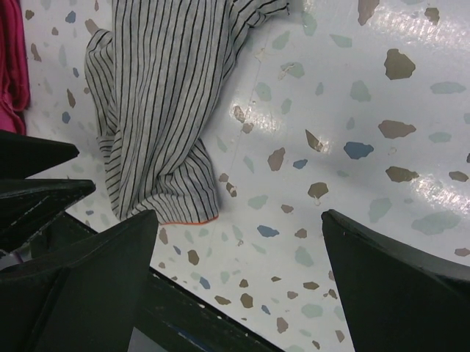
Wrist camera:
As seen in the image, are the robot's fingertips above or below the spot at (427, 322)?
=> above
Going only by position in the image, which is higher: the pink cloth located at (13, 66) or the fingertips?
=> the pink cloth located at (13, 66)
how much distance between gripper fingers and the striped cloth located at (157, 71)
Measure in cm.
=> 12.6
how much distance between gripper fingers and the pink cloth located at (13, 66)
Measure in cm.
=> 33.4
